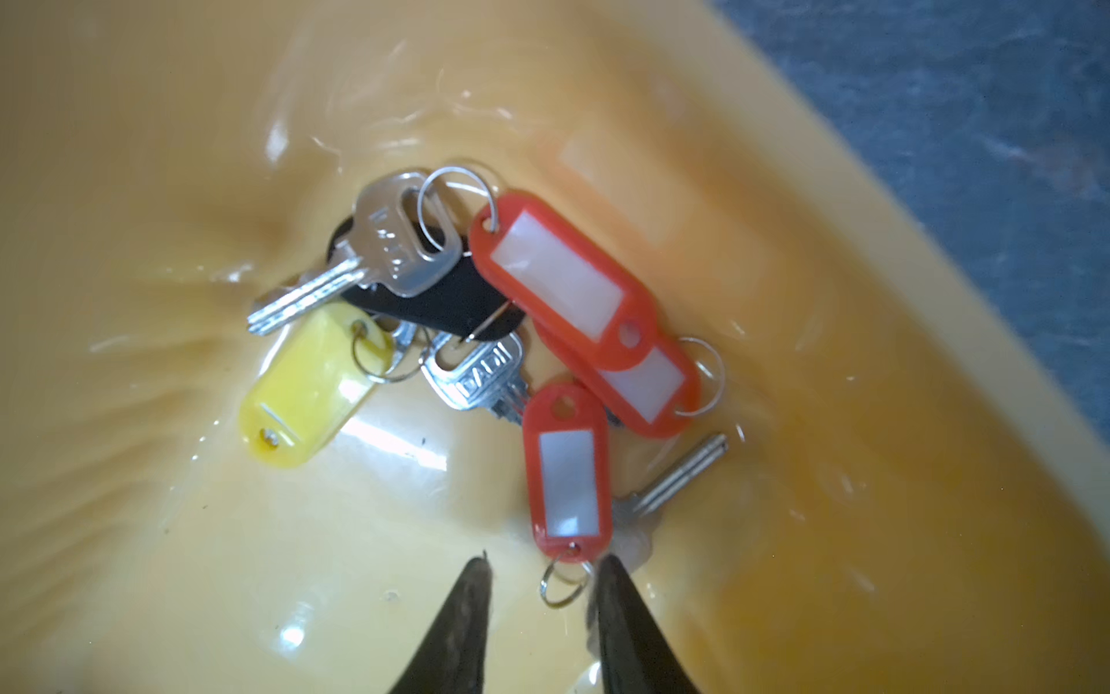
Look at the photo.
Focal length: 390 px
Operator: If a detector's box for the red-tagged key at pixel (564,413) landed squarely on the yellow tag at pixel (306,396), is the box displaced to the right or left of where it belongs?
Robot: Left.
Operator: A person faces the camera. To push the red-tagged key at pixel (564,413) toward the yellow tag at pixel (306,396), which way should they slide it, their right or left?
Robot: Right.
